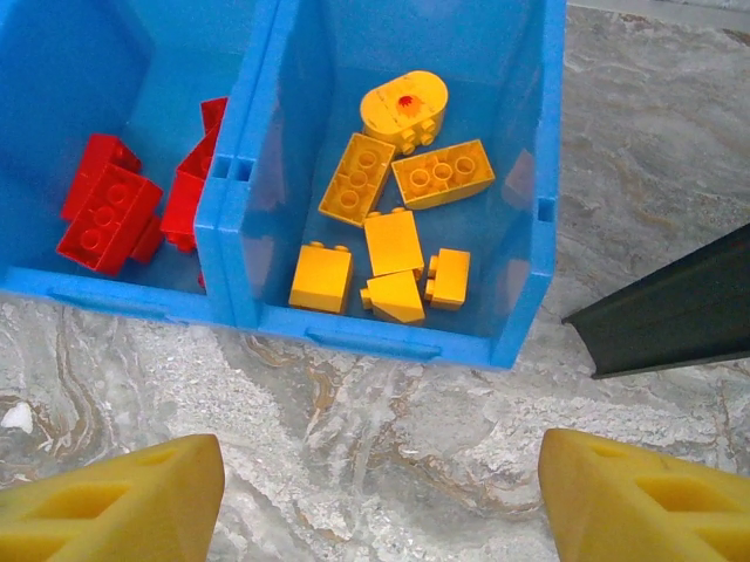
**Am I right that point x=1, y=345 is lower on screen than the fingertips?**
No.

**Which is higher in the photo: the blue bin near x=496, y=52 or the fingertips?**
The blue bin near x=496, y=52 is higher in the photo.

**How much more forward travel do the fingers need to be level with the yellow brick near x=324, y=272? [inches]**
The approach depth from the fingertips to the yellow brick near x=324, y=272 is about 7 in.

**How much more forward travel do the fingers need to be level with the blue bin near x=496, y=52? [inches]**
The approach depth from the fingertips to the blue bin near x=496, y=52 is about 11 in.

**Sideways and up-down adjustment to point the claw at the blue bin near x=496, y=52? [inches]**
Before approaching the blue bin near x=496, y=52, the arm must first move 3 in to the right and 3 in up.

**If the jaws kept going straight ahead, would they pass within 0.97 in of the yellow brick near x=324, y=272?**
No

